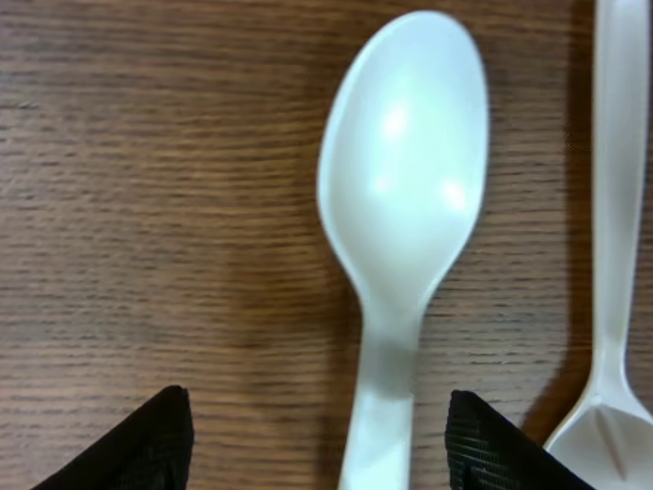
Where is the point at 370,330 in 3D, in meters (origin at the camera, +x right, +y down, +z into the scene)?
(0.009, 0.018, 0.102)

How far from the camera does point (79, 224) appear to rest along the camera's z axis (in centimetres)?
10.0

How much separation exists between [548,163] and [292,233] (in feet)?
0.191

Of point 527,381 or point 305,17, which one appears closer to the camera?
point 305,17

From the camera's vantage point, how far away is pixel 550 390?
0.399 feet

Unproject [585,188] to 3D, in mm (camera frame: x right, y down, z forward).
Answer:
(58, -13, 108)

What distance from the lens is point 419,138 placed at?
0.089m

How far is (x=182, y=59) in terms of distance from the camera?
0.093 m

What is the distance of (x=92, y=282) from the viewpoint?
104mm

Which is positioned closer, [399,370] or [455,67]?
[455,67]

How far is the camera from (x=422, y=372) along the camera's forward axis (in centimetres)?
11.7

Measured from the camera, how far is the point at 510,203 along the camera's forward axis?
0.107 m

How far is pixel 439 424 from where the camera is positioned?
0.399 ft

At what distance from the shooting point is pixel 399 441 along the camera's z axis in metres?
0.114

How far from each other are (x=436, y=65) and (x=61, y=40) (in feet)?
0.233

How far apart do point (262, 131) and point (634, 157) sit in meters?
0.080

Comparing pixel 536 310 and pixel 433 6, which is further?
pixel 536 310

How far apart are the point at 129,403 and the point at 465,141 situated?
95 millimetres

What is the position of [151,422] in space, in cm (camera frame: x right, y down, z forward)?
(-2.7, 2.8, 7.5)

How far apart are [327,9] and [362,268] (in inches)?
2.03
